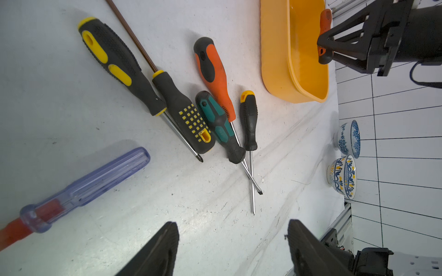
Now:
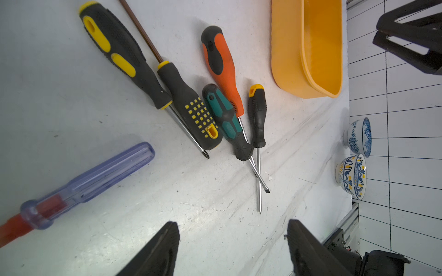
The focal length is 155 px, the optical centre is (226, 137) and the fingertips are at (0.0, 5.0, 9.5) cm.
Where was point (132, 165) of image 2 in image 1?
[128, 169]
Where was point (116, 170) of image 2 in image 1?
[113, 174]
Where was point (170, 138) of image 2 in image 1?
[165, 142]
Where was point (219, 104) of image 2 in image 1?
[212, 109]
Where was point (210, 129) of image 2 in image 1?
[204, 133]
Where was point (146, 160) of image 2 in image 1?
[142, 164]
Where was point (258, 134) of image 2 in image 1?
[250, 138]
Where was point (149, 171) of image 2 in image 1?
[145, 175]
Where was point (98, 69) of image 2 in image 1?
[95, 79]
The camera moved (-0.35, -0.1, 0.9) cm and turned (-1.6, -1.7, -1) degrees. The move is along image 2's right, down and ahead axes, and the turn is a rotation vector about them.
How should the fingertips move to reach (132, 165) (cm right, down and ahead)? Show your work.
Match in image 1: (128, 169)
Lens distortion: small
Corrected for the turn = (128, 169) rotated by (1.6, 1.7, 1) degrees = (134, 162)
Disparity in y = 162 - 165 = -3 px, too small to triangulate
Depth ≈ 13.1 cm
Right of the camera ≈ -8.0 cm
Down from the camera ≈ 2.2 cm
Offset = (right, down, depth) - fingertips = (-8.0, 2.2, 13.1) - (0.0, 5.0, 9.5) = (-8.0, -2.8, 3.6) cm
Between the fingers? no
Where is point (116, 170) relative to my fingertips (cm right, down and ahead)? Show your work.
Match in image 1: (113, 174)
Lens distortion: small
Corrected for the turn = (113, 174) rotated by (1.6, 1.7, 1) degrees = (120, 167)
Disparity in x = 120 - 116 = 4 px, too small to triangulate
Depth ≈ 12.5 cm
Right of the camera ≈ -8.9 cm
Down from the camera ≈ 2.4 cm
Offset = (right, down, depth) - fingertips = (-8.9, 2.4, 12.5) - (0.0, 5.0, 9.5) = (-8.9, -2.6, 3.0) cm
Between the fingers? no
